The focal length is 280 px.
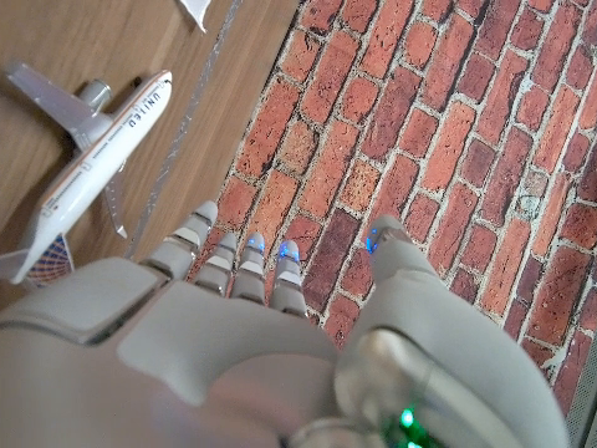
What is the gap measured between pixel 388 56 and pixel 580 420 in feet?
4.957

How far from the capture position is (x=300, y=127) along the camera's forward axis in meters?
0.545

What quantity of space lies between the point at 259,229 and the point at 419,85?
421 mm

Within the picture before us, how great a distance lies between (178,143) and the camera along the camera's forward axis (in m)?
0.261

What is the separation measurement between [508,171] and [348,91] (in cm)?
36.3

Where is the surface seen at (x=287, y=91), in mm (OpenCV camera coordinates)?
(-23, -238, 547)

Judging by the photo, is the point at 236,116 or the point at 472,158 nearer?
the point at 236,116

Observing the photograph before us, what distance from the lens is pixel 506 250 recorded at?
604 millimetres

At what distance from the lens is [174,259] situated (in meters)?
0.097

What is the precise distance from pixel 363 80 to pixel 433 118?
15.8cm

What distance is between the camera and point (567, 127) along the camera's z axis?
648mm

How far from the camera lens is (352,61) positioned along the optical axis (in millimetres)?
571

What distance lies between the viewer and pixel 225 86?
332 millimetres

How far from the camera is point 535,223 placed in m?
0.623

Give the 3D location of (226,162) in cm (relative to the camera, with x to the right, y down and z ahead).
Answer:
(-12.9, -10.1, 48.5)

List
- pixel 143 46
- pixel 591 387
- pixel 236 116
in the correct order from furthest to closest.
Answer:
pixel 591 387 > pixel 236 116 > pixel 143 46

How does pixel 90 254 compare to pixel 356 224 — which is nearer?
pixel 90 254

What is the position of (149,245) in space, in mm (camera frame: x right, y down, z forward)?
(-163, 22, 288)

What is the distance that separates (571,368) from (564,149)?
41.6 cm

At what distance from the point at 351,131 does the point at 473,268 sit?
0.354m

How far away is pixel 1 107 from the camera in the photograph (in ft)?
0.319

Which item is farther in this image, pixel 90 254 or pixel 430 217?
pixel 430 217

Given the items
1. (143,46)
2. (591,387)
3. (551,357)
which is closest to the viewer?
(143,46)
